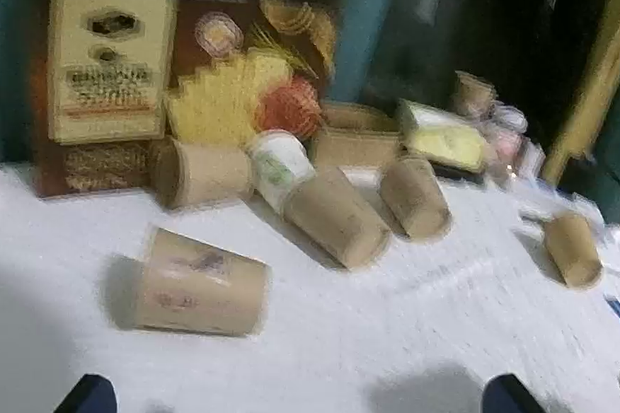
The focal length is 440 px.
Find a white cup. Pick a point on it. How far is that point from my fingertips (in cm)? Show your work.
Where the fingertips would meet: pixel (295, 365), depth ≈ 13.1 cm
White cup: pixel (280, 163), depth ≈ 44.6 cm
Forward = object depth − fingertip depth = 44.6 − 13.1 = 31.5 cm
Right of the fingertips ≈ -1.6 cm
Down from the fingertips ≈ -12.6 cm
Straight-line distance = √(forward² + right² + down²) = √(31.5² + (-1.6)² + (-12.6)²) = 34.0 cm
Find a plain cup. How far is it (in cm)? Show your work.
Location: (194, 284)
Edge pixels: (140, 275), (263, 306)
Span in the image = √((263 − 140)² + (306 − 275)²) = 127 px
Physical span ≈ 8.4 cm
Depth = focal length × physical span / span in the image = 440 × 8.4 / 127 = 29.1 cm
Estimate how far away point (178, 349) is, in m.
0.293
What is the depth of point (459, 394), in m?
0.309
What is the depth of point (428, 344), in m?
0.349
